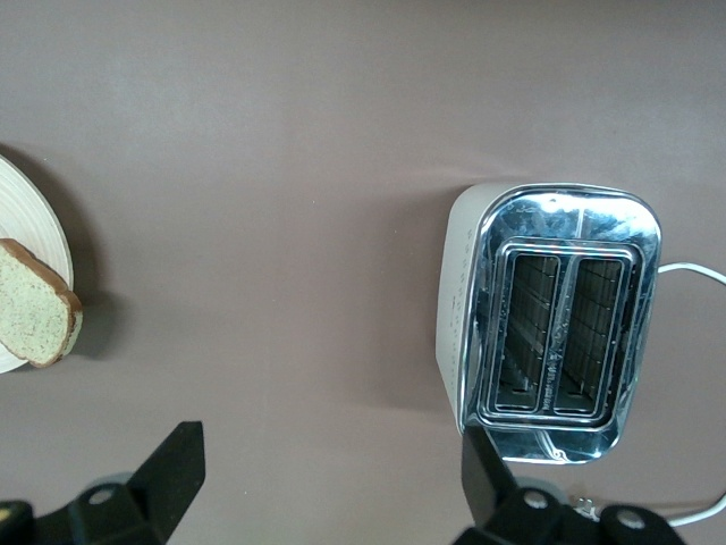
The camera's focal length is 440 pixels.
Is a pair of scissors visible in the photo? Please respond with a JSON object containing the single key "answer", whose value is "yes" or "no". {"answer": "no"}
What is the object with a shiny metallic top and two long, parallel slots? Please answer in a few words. A two-slot toaster
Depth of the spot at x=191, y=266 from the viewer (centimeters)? That's 54.9 cm.
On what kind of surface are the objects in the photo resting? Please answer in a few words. A plain greyish-brown surface
